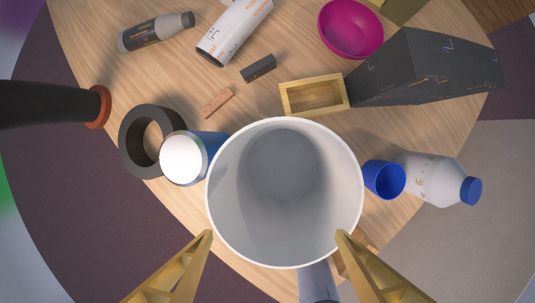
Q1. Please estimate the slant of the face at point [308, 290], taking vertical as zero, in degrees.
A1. 0°

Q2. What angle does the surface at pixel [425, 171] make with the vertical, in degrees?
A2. 0°

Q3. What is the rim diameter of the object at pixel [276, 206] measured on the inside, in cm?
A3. 10.6 centimeters

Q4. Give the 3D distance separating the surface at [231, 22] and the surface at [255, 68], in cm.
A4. 7.5 centimeters

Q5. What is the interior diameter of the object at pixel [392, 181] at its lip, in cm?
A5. 4.9 centimeters

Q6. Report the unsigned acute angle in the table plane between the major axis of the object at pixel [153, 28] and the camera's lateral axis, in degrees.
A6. 5°

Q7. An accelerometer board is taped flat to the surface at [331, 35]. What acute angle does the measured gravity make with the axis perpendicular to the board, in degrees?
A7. 0°

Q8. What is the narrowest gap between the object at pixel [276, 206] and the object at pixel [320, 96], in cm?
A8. 0.6 centimeters

